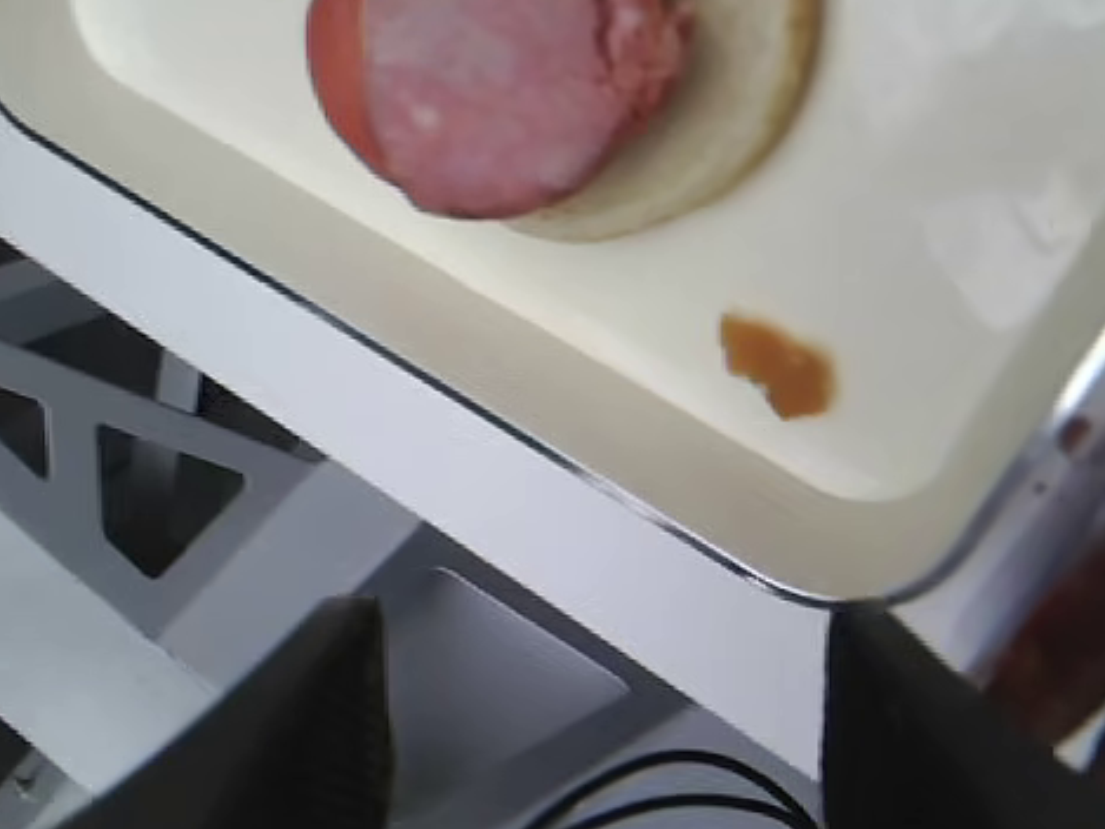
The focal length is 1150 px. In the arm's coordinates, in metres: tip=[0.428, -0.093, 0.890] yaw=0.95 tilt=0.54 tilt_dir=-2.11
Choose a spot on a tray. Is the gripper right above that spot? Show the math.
Tray: pixel (1063, 24)
Where the gripper would land: (921, 338)
Error right in the image: about 0.015 m
Error up in the image: about 0.056 m
Image right, in the arm's axes = (cos(yaw), sin(yaw)) = (cos(0.95), sin(0.95)) = (0.582, 0.813)
Image up, in the arm's axes = (-sin(yaw), cos(yaw)) = (-0.813, 0.582)
Move = error right * image right + error up * image up = 0.015 * (0.582, 0.813) + 0.056 * (-0.813, 0.582) = (-0.037, 0.045) m
Target = tip + move = (0.428, -0.093) + (-0.037, 0.045) = (0.391, -0.048) m
Length of the move = sqrt((-0.037)^2 + 0.045^2) = 0.058 m
Lined up (within 0.02 m)? 0.058 >= 0.02, so no
